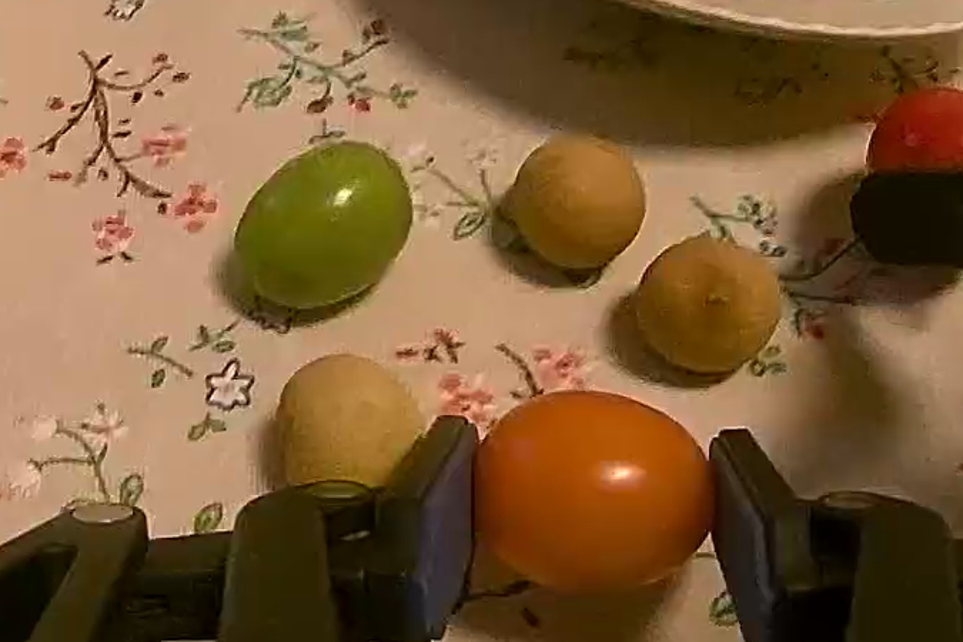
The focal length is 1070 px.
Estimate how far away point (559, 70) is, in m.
0.254
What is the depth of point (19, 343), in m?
0.177
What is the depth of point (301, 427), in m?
0.161
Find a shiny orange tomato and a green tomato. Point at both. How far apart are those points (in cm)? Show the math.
Shiny orange tomato: at (588, 487), depth ≈ 13.4 cm
Green tomato: at (325, 223), depth ≈ 18.8 cm
Gap across the image ≈ 5.8 cm
Depth gap = 18.8 - 13.4 = 5.4 cm
Distance = √(gap across the image² + depth gap²) = √(5.8² + 5.4²) = 7.9 cm
